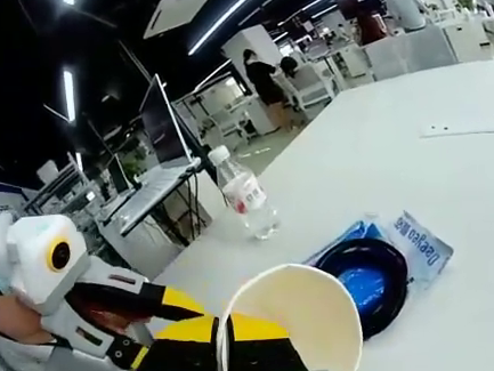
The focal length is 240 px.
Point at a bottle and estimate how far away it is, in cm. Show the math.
Position in the image: (239, 184)
Edges: (216, 147), (269, 235)
Size in pixels = √((269 − 216)² + (235 − 147)²) = 103 px
Real size ≈ 17.6 cm
Depth = focal length × real size / size in pixels = 240 × 17.6 / 103 = 41.0 cm
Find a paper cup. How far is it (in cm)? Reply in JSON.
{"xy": [301, 298], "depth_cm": 11.6}
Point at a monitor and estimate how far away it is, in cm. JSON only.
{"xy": [156, 113], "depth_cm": 65.6}
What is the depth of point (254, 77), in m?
3.370
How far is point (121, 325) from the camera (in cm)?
20.3
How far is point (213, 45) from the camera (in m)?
4.650
